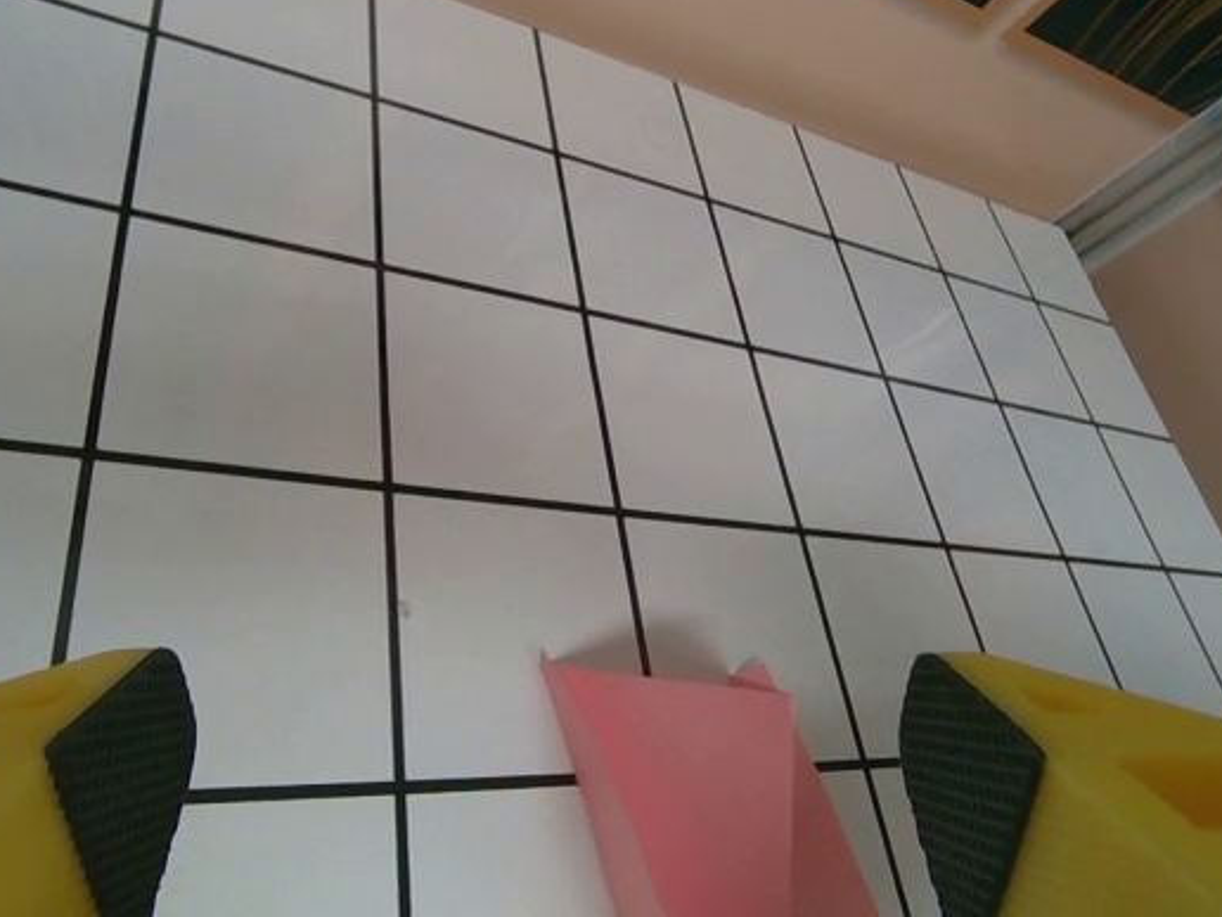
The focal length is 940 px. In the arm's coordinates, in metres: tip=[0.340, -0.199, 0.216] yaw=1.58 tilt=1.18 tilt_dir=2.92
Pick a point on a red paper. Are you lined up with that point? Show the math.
Red paper: at (692, 799)
Spot straight below the gripper: below the picture
Error right in the picture: about 0.171 m
Error up in the picture: about 0.045 m
Picture right, in the arm's axes = (cos(yaw), sin(yaw)) = (cos(1.58), sin(1.58)) = (-0.009, 1.000)
Picture up, in the arm's axes = (-sin(yaw), cos(yaw)) = (-1.000, -0.009)
Move = error right * picture right + error up * picture up = 0.171 * (-0.009, 1.000) + 0.045 * (-1.000, -0.009) = (-0.047, 0.171) m
New position = tip + move = (0.340, -0.199) + (-0.047, 0.171) = (0.293, -0.028) m
Distance to move = sqrt((-0.047)^2 + 0.171^2) = 0.177 m
Lined up (within 0.02 m)? 0.177 >= 0.02, so no
